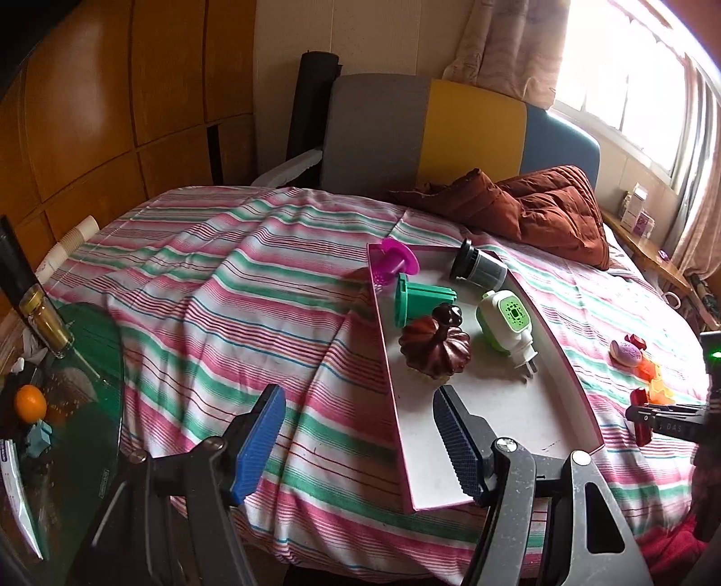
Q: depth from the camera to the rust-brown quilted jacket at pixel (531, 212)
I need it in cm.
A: It's roughly 45.4 centimetres from the lens.
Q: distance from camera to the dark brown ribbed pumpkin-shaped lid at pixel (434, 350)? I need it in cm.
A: I'd say 21.6 centimetres.
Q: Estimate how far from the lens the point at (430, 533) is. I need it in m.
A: Roughly 0.144 metres from the viewpoint.
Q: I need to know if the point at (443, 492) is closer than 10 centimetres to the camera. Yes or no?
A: No
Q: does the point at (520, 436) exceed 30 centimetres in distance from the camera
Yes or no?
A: No
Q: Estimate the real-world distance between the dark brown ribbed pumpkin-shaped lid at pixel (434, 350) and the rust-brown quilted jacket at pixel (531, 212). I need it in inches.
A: They're about 17.4 inches apart.
